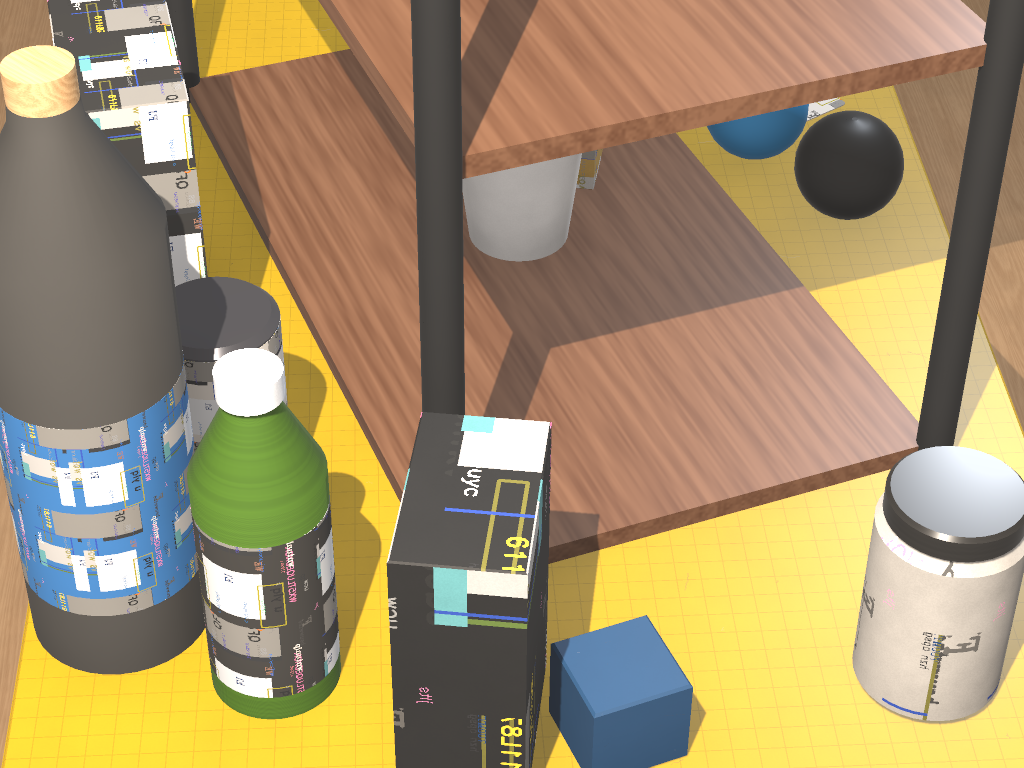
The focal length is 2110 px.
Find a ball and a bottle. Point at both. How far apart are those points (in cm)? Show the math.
Ball: at (849, 165), depth: about 126.4 cm
Bottle: at (264, 545), depth: about 92.2 cm
Gap in the image plane: about 36.9 cm
Depth gap = 126.4 - 92.2 = 34.2 cm
Distance = sqrt(gap in the image plane^2 + depth gap^2) = sqrt(36.9^2 + 34.2^2) = 50.3 cm
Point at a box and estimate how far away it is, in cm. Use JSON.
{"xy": [470, 593], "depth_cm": 86.0}
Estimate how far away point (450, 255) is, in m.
0.915
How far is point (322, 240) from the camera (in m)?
1.271
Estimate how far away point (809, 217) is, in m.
1.312
